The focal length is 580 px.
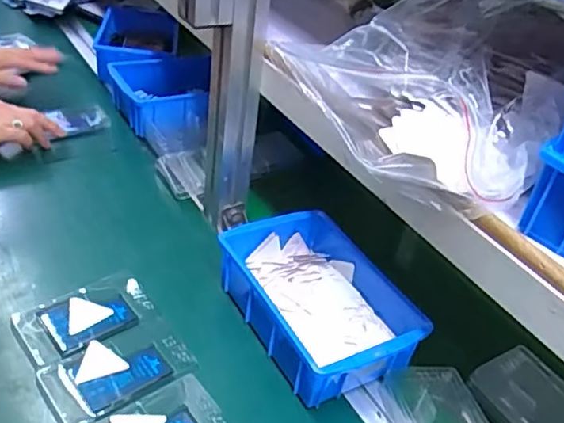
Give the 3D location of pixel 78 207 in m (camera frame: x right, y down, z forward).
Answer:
(-0.256, -0.005, 0.726)

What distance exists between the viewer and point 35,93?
3.146ft

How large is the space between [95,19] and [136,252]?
69.8cm

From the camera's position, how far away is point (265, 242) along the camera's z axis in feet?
2.062

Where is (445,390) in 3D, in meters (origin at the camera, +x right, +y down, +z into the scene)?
(0.152, 0.166, 0.540)

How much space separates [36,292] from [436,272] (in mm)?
594

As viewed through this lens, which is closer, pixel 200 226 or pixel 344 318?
pixel 344 318

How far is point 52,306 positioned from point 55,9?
2.573ft

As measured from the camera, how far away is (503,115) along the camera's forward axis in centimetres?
41.7

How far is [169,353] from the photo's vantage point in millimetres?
545

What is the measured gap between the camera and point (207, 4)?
0.554m

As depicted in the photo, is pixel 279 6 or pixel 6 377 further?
pixel 279 6

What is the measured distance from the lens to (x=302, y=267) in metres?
0.637

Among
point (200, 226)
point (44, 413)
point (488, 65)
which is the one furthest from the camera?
point (200, 226)

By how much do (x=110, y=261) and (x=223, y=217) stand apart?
0.470 ft

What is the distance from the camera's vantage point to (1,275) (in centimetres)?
60.8

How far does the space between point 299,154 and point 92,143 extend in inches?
11.65

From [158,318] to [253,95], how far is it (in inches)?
10.13

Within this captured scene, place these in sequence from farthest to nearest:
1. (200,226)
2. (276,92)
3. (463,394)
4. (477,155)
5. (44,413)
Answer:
1. (200,226)
2. (276,92)
3. (463,394)
4. (44,413)
5. (477,155)

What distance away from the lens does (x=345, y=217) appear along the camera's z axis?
2.981 feet

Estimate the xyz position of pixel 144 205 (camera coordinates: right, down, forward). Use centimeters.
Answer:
(-17.6, -0.7, 74.2)

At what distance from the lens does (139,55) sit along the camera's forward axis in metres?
0.946

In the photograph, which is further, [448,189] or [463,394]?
[463,394]
